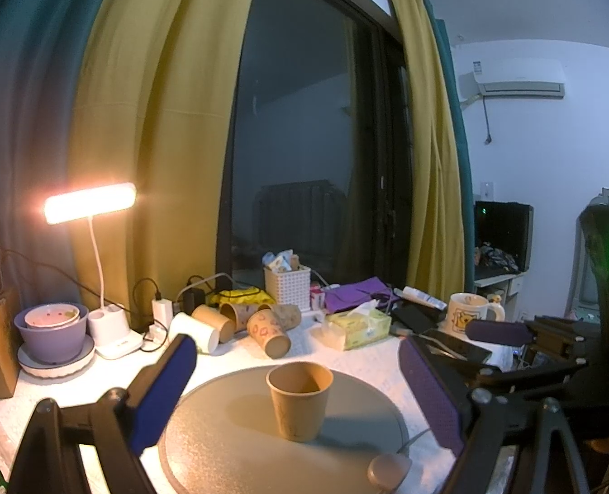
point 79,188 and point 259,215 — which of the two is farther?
point 259,215

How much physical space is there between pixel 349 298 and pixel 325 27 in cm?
122.8

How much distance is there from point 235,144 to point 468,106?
210.9cm

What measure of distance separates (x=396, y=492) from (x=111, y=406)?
0.276 metres

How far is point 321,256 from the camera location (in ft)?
3.744

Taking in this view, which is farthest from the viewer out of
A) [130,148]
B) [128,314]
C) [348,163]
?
[348,163]

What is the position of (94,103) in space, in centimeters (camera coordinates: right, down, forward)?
(-38.5, -27.7, 35.5)

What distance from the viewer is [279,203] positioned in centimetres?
92.0

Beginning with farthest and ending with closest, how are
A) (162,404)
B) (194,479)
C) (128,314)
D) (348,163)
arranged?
(348,163) > (128,314) > (194,479) > (162,404)

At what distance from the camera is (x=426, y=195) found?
116.1 centimetres

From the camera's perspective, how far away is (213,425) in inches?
11.16

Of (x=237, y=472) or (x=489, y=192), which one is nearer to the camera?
(x=237, y=472)

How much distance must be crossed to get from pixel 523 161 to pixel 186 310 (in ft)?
7.526

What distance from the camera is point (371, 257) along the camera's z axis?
1.316 m

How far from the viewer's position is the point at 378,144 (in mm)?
1231

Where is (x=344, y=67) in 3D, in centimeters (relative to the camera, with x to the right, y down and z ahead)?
(20.3, -89.1, 115.6)

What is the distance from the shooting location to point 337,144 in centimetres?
117.1

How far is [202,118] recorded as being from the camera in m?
0.537

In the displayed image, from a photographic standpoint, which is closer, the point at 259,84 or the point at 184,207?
the point at 184,207

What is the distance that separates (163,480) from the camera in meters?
0.179

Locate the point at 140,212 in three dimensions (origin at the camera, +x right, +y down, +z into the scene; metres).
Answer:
(-0.345, -0.078, 0.512)

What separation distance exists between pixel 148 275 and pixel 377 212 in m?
1.029

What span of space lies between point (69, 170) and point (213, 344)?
1.443ft
